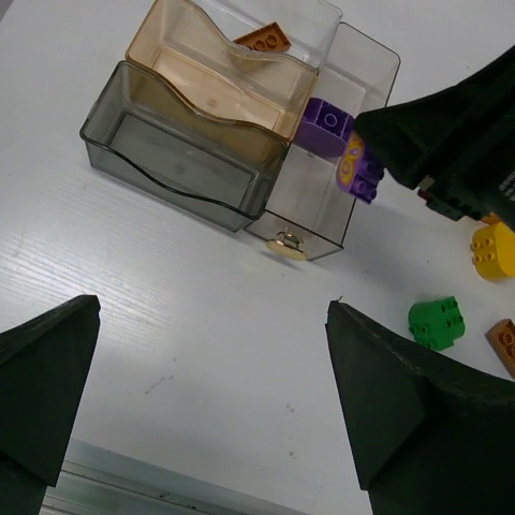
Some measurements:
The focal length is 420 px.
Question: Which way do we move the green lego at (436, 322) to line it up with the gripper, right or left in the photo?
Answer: left

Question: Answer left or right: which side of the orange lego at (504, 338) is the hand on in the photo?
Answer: left

